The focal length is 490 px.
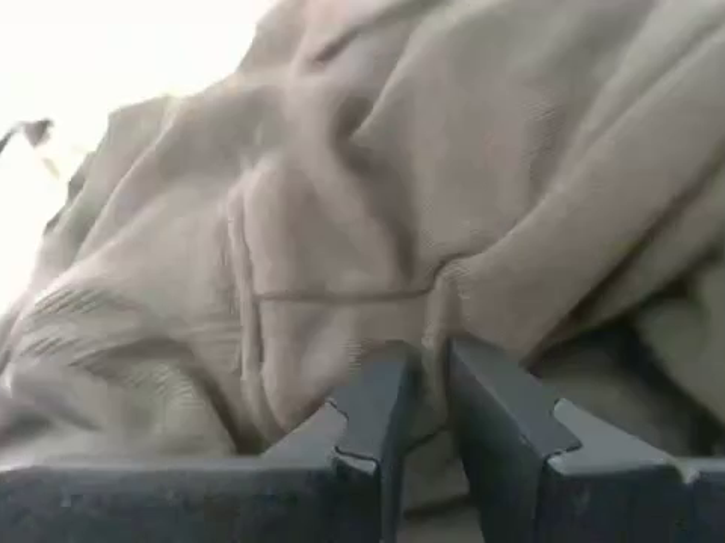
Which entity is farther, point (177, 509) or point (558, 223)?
point (558, 223)

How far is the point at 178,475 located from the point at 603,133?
98mm

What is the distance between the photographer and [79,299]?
14.6 centimetres

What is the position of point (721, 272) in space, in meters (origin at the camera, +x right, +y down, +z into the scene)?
(0.070, 0.000, 0.092)

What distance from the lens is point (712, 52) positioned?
0.089 metres

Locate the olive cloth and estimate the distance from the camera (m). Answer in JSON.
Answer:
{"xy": [464, 227], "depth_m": 0.109}

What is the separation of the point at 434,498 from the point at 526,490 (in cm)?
5.0

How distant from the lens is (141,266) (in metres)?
0.145

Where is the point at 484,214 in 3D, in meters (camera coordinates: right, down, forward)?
(0.027, -0.013, 0.108)

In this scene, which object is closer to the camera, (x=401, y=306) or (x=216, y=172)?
(x=401, y=306)

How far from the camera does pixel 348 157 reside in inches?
4.94

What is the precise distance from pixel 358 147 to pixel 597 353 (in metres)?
0.076

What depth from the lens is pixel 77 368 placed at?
138 millimetres

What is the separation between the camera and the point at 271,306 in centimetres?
11.9

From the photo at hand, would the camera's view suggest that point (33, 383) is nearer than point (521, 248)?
No

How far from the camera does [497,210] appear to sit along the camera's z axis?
0.107 metres

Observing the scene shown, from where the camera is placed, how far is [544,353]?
111 millimetres

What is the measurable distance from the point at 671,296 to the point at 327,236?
0.256ft
